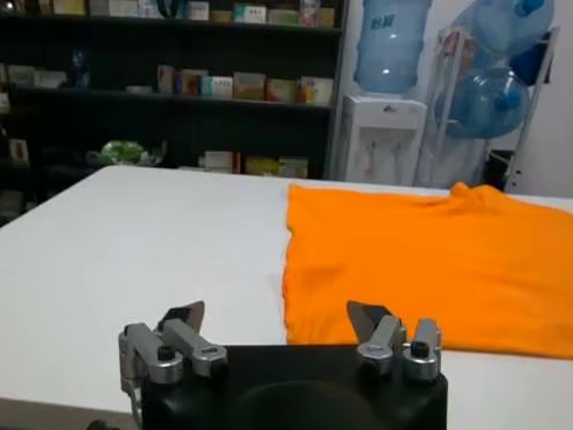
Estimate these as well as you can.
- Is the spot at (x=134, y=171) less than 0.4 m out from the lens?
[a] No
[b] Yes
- a
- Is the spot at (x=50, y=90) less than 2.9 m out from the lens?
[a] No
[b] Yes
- b
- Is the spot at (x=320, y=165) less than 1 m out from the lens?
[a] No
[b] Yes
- a
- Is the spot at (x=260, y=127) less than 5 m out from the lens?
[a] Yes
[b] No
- a
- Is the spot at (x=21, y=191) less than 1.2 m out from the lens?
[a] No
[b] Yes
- a
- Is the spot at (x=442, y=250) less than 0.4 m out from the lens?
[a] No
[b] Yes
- a
